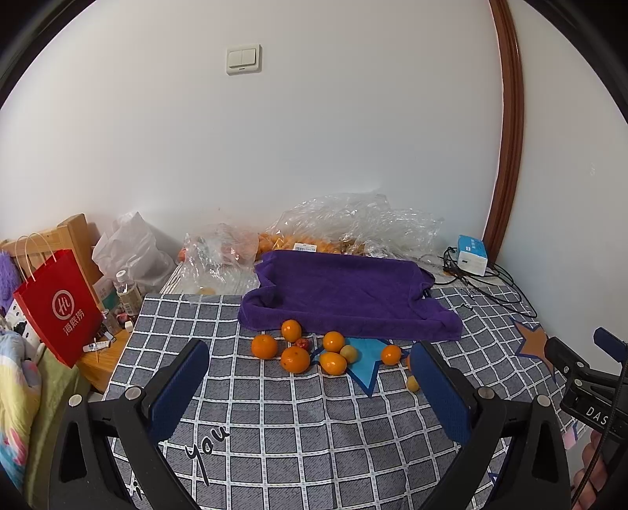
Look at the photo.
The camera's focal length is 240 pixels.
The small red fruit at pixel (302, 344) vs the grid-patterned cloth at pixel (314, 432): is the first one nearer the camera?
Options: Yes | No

No

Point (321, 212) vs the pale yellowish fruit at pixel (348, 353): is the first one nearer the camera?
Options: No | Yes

No

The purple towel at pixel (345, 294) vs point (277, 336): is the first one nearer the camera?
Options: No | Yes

No

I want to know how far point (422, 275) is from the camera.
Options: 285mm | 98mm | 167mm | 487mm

487mm

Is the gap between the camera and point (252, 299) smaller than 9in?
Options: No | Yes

No

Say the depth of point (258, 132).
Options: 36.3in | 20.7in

20.7in

